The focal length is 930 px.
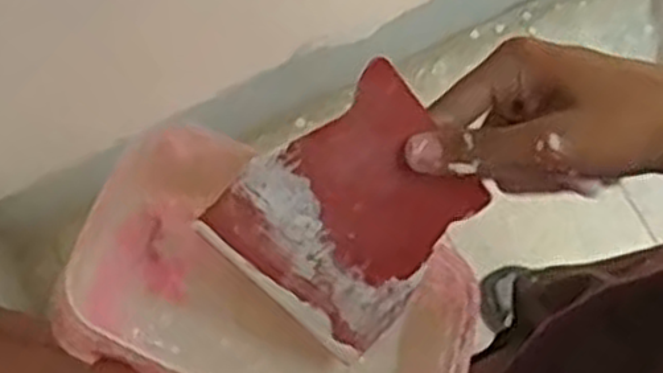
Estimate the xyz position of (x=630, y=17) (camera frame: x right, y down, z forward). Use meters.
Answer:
(0.523, -0.297, 1.681)

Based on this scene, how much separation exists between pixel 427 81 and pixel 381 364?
1160 millimetres

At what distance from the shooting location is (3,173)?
4.025ft

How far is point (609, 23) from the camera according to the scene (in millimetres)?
1690

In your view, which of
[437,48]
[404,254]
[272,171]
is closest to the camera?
[272,171]

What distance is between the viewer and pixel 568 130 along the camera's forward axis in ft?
1.336

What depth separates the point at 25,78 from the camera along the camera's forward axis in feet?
3.506

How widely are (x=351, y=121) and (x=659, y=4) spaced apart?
1414 mm

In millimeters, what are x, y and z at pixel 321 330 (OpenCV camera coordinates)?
(-5, 66, 439)

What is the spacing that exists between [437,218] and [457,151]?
0.135 ft

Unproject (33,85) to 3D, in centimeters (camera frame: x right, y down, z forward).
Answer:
(-35.9, -12.1, 109.3)

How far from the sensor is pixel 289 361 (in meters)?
0.476

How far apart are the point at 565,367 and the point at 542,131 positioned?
0.112m

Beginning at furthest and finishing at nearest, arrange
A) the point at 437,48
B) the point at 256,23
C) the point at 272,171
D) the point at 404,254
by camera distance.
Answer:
the point at 437,48 → the point at 256,23 → the point at 404,254 → the point at 272,171

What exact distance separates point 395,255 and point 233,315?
0.093 m

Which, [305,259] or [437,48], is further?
[437,48]

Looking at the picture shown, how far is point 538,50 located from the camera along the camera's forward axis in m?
0.421

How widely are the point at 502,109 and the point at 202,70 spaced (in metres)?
0.856

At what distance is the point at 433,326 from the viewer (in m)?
0.481

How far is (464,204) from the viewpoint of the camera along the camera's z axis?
0.448m

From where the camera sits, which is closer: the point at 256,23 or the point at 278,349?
the point at 278,349

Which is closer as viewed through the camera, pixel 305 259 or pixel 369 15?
pixel 305 259

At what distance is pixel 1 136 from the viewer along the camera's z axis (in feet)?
3.795
